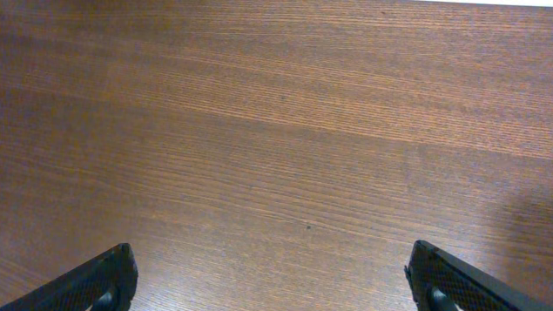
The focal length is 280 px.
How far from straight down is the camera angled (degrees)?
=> ~10 deg
